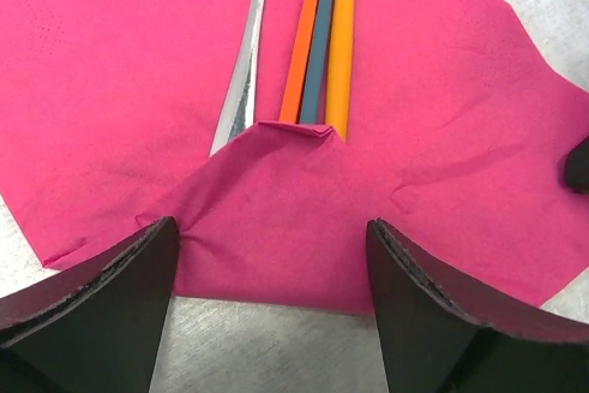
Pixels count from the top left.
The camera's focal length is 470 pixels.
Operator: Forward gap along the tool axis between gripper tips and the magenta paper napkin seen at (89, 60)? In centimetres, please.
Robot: 5.4cm more.
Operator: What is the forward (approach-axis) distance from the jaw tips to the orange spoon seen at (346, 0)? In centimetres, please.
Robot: The orange spoon seen at (346, 0) is 8.4cm ahead.
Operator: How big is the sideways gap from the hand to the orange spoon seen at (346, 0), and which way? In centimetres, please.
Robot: Looks like 2.5cm to the right.
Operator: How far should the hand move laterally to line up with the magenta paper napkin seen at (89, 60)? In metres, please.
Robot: 0.067m to the left, more or less.
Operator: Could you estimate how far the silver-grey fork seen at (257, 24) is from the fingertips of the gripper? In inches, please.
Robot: About 3.1in from the silver-grey fork seen at (257, 24).
